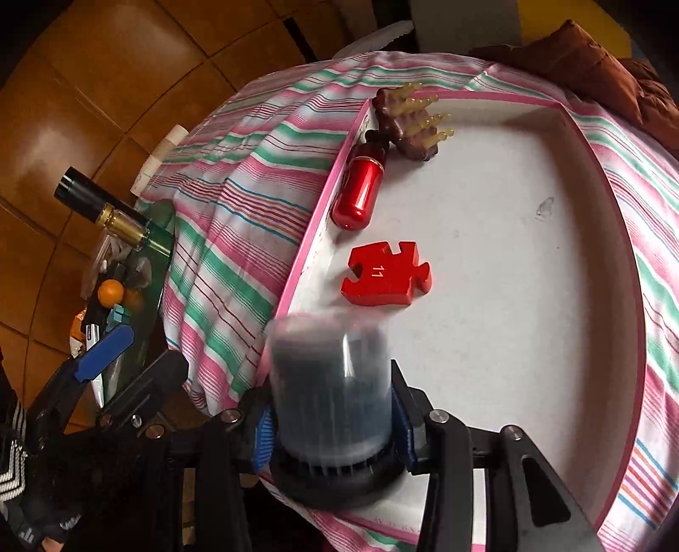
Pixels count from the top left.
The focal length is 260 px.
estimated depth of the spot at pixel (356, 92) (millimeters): 270
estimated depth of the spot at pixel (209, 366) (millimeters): 180
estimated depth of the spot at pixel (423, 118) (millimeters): 142
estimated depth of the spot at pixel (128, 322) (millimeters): 292
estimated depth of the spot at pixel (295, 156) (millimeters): 254
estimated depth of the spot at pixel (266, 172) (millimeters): 266
